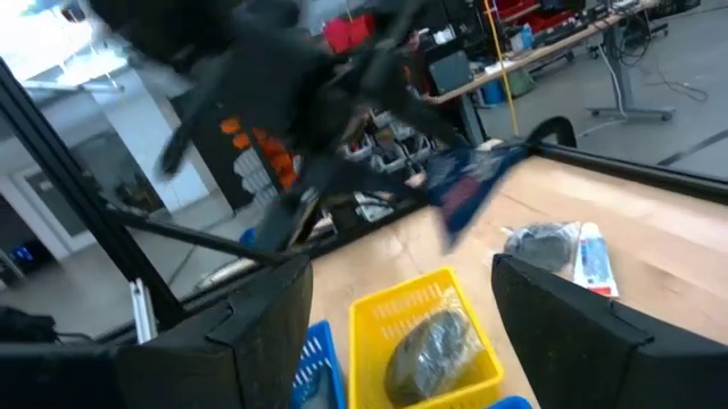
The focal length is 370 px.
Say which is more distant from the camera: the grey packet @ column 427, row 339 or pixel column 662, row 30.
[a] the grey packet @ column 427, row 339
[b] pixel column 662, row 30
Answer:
[b] pixel column 662, row 30
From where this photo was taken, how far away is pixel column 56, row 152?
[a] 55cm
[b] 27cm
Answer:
[a] 55cm
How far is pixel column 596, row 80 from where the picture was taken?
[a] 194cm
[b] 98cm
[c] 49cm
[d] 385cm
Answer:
[d] 385cm
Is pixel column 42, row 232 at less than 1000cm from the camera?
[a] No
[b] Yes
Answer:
[b] Yes
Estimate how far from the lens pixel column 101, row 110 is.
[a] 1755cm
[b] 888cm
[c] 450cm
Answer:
[c] 450cm
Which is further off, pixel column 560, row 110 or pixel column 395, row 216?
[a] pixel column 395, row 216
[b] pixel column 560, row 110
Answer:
[b] pixel column 560, row 110
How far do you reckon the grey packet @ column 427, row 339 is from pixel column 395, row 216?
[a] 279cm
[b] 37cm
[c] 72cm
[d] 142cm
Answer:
[b] 37cm
